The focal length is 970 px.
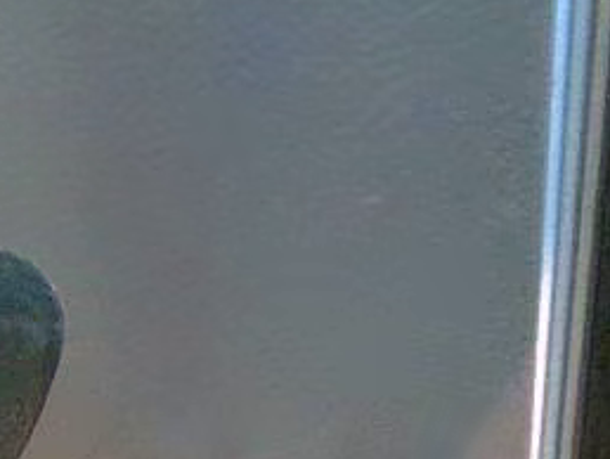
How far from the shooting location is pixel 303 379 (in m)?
0.223

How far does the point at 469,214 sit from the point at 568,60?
0.119 feet

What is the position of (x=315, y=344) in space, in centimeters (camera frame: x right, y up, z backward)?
(0.2, -2.6, -21.6)

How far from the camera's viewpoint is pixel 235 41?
0.590 ft

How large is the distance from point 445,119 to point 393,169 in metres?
0.015

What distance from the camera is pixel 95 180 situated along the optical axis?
20.1cm

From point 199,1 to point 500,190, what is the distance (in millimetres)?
68

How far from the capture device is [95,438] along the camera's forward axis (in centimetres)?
24.6

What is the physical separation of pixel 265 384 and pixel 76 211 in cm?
6.0

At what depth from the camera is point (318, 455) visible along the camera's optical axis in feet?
0.776

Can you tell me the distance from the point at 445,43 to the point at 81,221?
8.8cm

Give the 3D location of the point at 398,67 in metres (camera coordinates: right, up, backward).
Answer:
(0.017, 0.030, -0.178)

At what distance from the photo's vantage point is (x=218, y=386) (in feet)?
0.751

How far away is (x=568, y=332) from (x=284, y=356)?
0.206ft

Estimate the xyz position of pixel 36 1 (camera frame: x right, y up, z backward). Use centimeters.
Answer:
(-5.2, 4.4, -18.2)

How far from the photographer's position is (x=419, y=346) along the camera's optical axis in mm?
212

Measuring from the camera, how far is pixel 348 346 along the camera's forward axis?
21.5 centimetres

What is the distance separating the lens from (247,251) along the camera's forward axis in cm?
20.6
